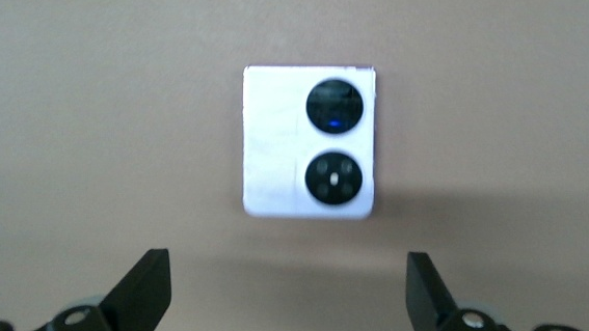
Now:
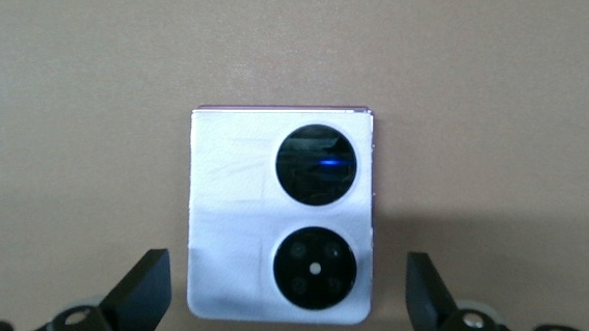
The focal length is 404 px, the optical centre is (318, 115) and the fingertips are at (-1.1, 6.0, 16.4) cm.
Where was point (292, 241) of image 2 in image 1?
[317, 159]
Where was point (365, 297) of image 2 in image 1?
[368, 196]
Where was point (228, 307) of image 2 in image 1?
[272, 205]
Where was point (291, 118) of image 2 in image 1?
[316, 73]
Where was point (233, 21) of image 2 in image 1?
[270, 0]
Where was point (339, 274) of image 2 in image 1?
[350, 181]
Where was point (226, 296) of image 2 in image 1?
[271, 197]
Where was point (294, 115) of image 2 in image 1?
[319, 71]
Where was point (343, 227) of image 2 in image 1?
[353, 150]
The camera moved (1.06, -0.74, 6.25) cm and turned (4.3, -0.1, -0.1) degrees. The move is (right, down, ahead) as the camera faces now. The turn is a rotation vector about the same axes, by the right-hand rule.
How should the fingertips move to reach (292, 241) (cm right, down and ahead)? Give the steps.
Match in image 1: (317, 159)
Lens distortion: small
Corrected for the turn = (317, 159) rotated by (-4.3, 0.1, 0.1) degrees = (318, 190)
Parallax in y = 190 - 241 = -51 px
Pixels from centre = 190 - 115 = 75 px
Depth = (focal length * move down - pixels from centre * move ahead) / parallax = (404 * (-0.74) - 75 * 6.25) / (-51) = (-298.96 - 468.75) / (-51) = -767.71 / (-51) = 15.1 cm
Right of the camera = (x - centre x) * depth / focal length = (292 - 318) * 15.1 / 404 = -1.0 cm
Down from the camera = (y - centre y) * depth / focal length = (241 - 115) * 15.1 / 404 = 4.7 cm
Offset = (right, down, depth) - fingertips = (-1.0, 4.7, 15.1) - (-1.1, 6.0, 16.4) = (0.1, -1.3, -1.3) cm
Is that point where the fingertips would close? maybe
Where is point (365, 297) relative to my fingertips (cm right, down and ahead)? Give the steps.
Match in image 1: (368, 196)
Lens distortion: small
Corrected for the turn = (368, 196) rotated by (-4.3, 0.1, 0.1) degrees = (369, 228)
Parallax in y = 228 - 297 = -69 px
Pixels from centre = 228 - 115 = 113 px
Depth = (focal length * move down - pixels from centre * move ahead) / parallax = (404 * (-0.74) - 113 * 6.25) / (-69) = (-298.96 - 706.25) / (-69) = -1005.21 / (-69) = 14.6 cm
Right of the camera = (x - centre x) * depth / focal length = (365 - 318) * 14.6 / 404 = 1.7 cm
Down from the camera = (y - centre y) * depth / focal length = (297 - 115) * 14.6 / 404 = 6.6 cm
Offset = (right, down, depth) - fingertips = (1.7, 6.6, 14.6) - (-1.1, 6.0, 16.4) = (2.8, 0.6, -1.8) cm
Is that point where the fingertips would close? maybe
